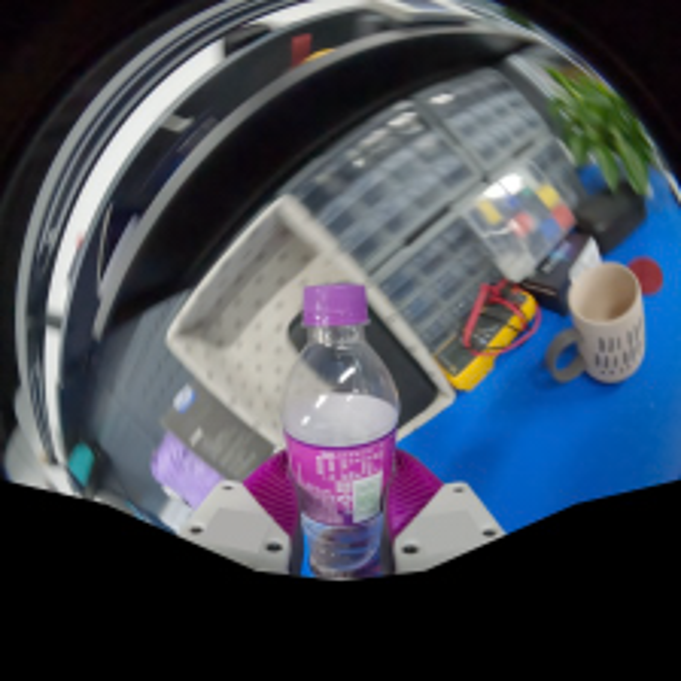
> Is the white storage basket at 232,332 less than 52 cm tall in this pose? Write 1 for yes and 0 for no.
1
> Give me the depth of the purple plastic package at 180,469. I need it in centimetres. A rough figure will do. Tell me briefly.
Looks like 42 cm.
